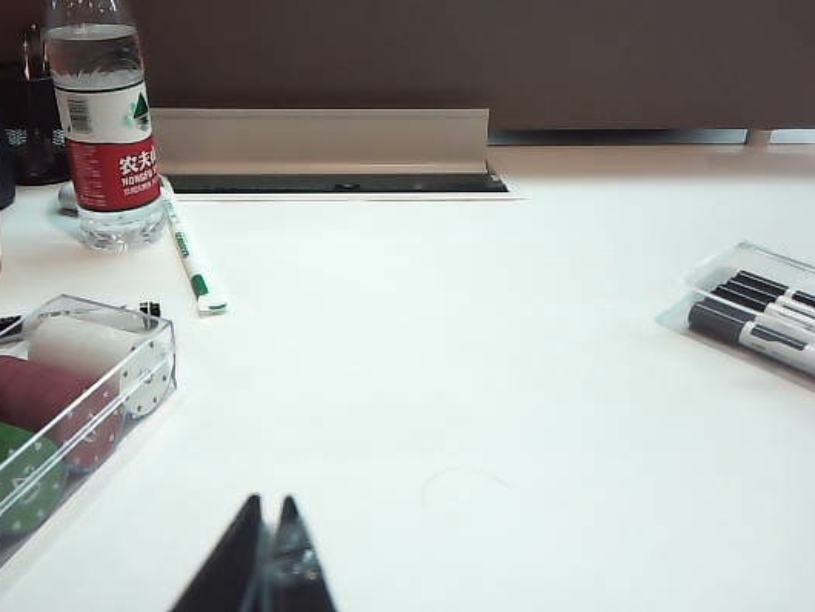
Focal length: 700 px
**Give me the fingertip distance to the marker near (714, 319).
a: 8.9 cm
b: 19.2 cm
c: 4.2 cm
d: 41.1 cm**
d

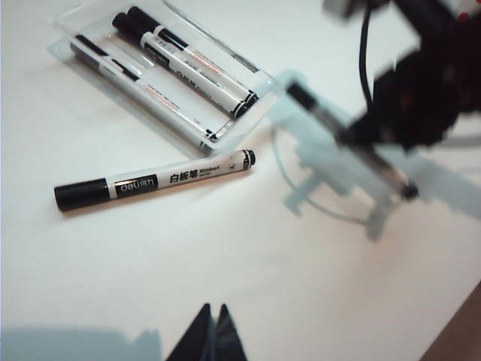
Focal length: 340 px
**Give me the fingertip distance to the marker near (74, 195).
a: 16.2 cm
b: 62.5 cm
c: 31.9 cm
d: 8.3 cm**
a

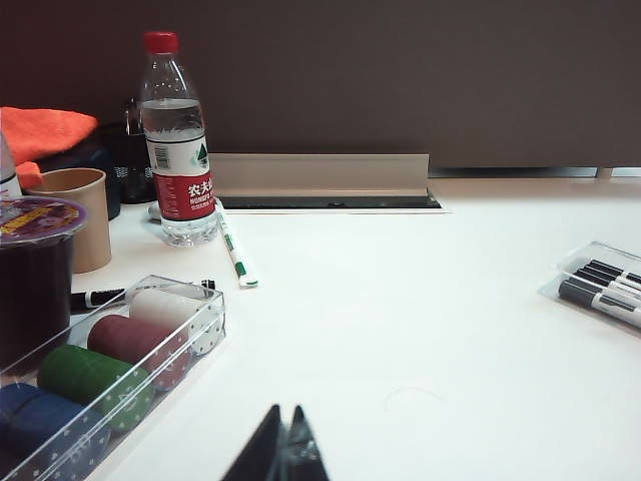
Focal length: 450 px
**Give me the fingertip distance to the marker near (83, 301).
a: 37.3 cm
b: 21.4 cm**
a

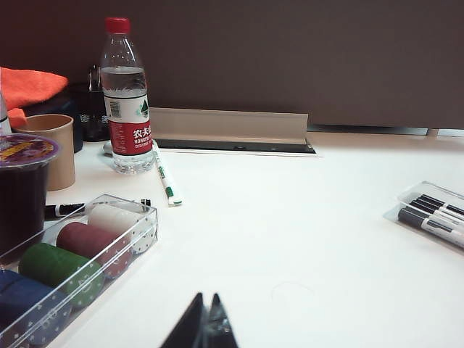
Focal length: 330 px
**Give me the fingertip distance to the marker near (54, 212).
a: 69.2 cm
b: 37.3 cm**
b

